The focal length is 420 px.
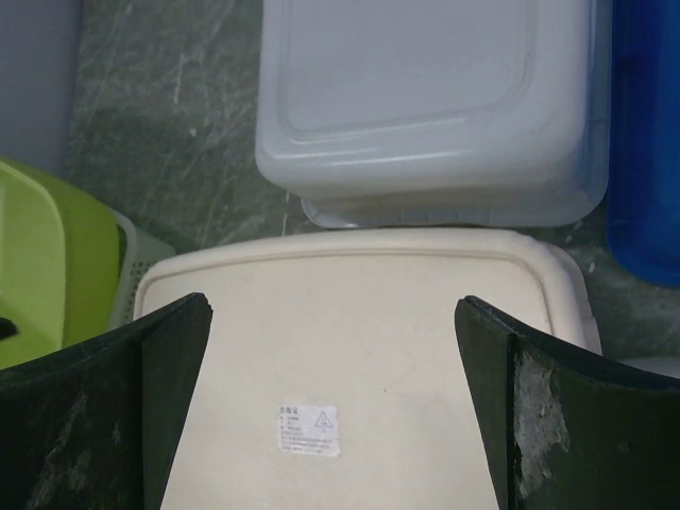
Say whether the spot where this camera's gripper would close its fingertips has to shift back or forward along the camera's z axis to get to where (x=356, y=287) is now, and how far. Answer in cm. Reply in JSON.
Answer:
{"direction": "forward", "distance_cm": 11.1}

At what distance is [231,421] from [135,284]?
0.290 m

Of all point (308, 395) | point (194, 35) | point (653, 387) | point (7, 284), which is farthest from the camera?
point (7, 284)

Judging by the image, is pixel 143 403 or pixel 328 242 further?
pixel 328 242

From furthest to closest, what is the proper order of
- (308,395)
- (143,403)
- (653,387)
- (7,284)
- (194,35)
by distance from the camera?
(7,284)
(194,35)
(308,395)
(143,403)
(653,387)

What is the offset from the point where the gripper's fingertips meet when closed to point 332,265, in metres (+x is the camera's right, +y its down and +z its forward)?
(-0.007, -0.008, 0.120)

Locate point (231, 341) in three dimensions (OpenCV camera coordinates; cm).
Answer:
(-8.5, 6.5, 30.4)

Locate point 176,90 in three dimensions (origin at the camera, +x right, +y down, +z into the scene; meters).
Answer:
(-0.262, -0.246, 0.634)

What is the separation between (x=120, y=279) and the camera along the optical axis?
1.644 feet

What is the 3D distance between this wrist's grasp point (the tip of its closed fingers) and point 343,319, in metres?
0.117

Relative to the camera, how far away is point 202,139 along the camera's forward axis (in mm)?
601

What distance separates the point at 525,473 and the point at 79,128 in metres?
0.881

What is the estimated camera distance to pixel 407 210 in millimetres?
419

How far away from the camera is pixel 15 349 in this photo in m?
0.612

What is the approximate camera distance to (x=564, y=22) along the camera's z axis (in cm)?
26.2

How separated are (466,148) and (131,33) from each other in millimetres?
676

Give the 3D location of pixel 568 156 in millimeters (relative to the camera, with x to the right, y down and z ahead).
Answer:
(144, -62, 270)

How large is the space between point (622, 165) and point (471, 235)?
0.214 meters

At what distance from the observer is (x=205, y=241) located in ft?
1.917

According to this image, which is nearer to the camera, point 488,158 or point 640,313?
point 488,158

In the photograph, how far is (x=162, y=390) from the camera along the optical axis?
0.107m

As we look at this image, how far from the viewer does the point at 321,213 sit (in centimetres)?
49.9

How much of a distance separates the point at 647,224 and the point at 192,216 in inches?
21.04

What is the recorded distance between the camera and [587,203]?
1.208 feet

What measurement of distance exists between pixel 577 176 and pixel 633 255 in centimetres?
10.2

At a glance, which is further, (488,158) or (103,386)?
(488,158)

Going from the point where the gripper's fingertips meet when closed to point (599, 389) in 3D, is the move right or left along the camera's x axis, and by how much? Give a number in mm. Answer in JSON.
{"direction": "right", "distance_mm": 46}
